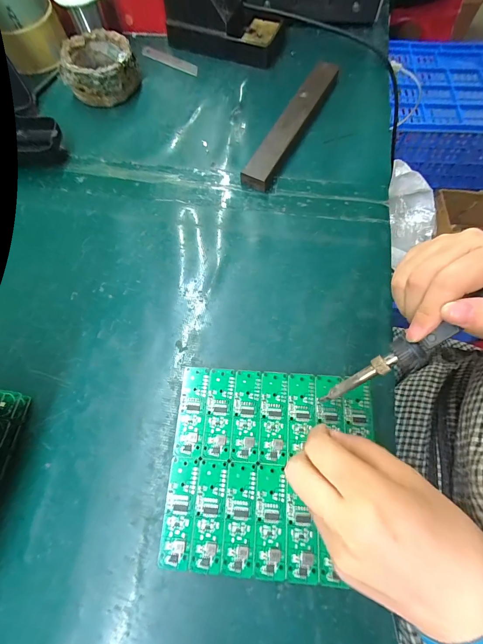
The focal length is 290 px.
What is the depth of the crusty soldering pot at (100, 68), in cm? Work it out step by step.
Edges: (59, 69), (140, 69)
Actual span ≈ 10.3 cm
Span in pixels = 140 − 59 = 81 px
Distance = focal length × actual span / span in pixels = 290 × 10.3 / 81 = 36.9 cm
